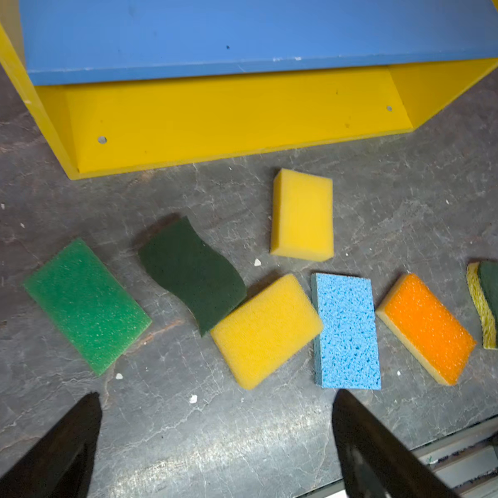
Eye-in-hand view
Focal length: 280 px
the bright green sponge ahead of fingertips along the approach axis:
16.0 centimetres
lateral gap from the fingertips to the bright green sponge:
Left by 12.8 centimetres
